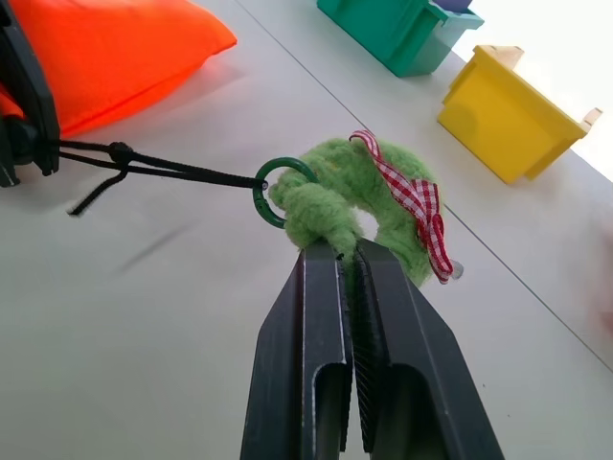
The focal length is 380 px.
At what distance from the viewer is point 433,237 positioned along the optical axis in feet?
0.332

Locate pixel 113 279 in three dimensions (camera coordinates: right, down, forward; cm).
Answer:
(-7.2, 1.9, 14.3)

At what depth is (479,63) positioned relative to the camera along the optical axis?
13.72 inches

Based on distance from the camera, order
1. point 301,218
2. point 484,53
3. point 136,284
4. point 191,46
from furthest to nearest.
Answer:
1. point 484,53
2. point 191,46
3. point 136,284
4. point 301,218

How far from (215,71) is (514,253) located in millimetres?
260

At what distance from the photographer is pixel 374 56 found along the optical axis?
444 mm

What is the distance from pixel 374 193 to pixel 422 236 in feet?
0.073

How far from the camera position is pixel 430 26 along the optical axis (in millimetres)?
381

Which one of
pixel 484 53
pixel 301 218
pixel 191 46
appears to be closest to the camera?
pixel 301 218

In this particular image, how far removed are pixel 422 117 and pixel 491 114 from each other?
64mm

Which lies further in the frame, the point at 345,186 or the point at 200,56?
the point at 200,56

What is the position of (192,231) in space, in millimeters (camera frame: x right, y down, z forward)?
(-50, 1, 171)

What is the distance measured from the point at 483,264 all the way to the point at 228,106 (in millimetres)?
203

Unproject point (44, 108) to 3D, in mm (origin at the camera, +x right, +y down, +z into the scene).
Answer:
(-96, -45, 139)

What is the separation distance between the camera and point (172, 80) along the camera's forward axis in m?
0.231

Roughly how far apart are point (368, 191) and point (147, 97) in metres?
0.156

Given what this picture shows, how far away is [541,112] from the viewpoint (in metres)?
0.332

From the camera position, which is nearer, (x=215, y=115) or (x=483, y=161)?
(x=215, y=115)

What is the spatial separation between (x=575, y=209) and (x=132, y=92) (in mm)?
431

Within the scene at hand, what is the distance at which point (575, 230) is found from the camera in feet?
1.185

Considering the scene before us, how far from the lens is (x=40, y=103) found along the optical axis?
0.138m

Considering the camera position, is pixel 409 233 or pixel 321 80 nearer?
pixel 409 233

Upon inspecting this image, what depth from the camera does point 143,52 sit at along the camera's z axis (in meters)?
0.207
